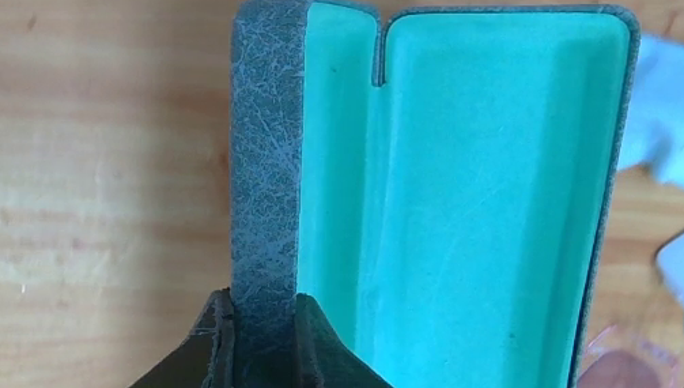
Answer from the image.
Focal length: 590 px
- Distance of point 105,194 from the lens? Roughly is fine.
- 22 cm.
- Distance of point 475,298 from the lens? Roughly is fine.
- 19 cm.
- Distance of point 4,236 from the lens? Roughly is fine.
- 21 cm.
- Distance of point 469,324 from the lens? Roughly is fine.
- 19 cm.
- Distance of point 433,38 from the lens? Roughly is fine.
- 17 cm.
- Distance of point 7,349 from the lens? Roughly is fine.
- 22 cm.
